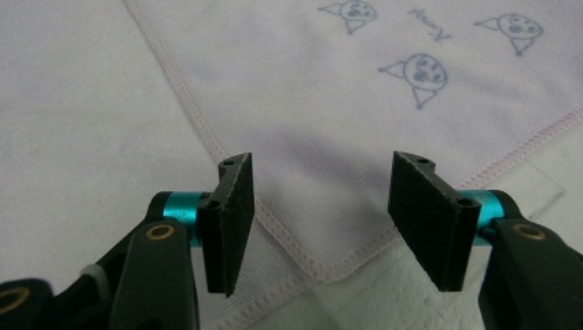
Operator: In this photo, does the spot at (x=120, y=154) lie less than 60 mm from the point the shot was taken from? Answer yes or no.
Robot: No
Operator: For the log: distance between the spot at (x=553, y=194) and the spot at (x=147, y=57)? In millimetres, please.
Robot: 190 mm
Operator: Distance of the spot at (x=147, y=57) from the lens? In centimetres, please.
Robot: 15.3 cm
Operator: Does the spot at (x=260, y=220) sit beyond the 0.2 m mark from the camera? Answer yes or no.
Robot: No
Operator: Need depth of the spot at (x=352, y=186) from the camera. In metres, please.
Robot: 0.116 m
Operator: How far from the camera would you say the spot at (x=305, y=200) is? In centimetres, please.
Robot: 11.4 cm
